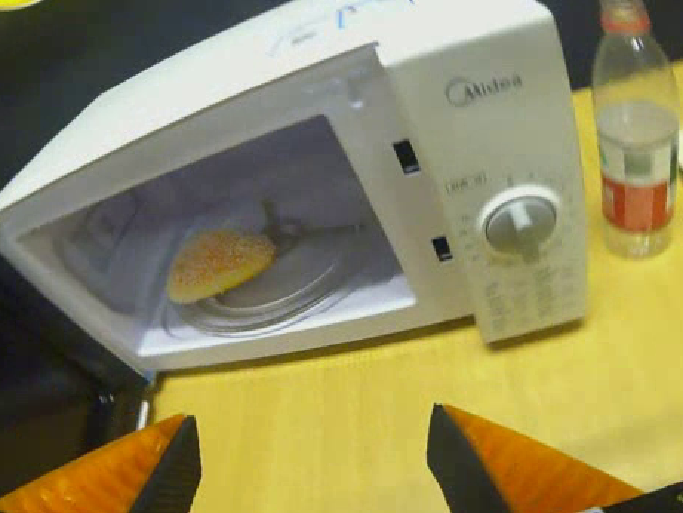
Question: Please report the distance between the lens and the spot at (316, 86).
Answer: around 21.6 cm

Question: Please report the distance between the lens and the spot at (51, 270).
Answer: around 33.9 cm

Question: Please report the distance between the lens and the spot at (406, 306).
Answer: around 36.9 cm

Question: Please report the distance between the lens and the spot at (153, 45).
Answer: around 52.1 cm

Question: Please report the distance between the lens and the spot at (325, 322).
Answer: around 39.2 cm

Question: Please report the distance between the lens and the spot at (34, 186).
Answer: around 27.6 cm

